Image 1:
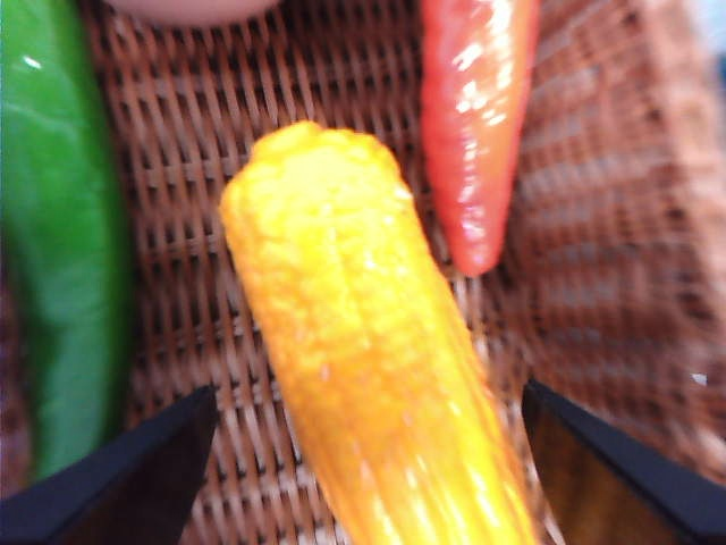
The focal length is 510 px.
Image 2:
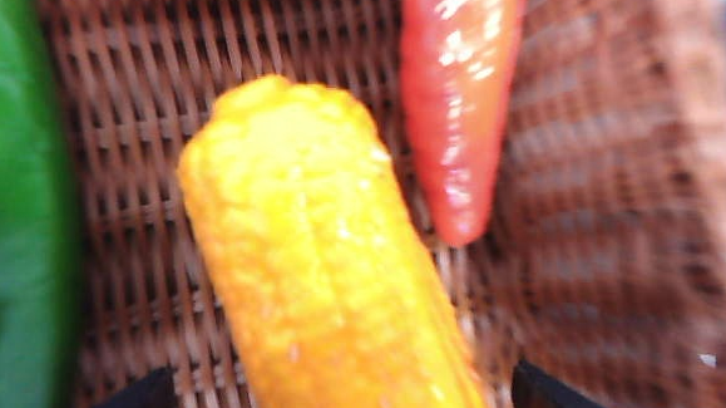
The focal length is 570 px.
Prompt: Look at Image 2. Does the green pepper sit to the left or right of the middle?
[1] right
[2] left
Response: 2

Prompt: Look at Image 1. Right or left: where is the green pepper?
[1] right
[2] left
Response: 2

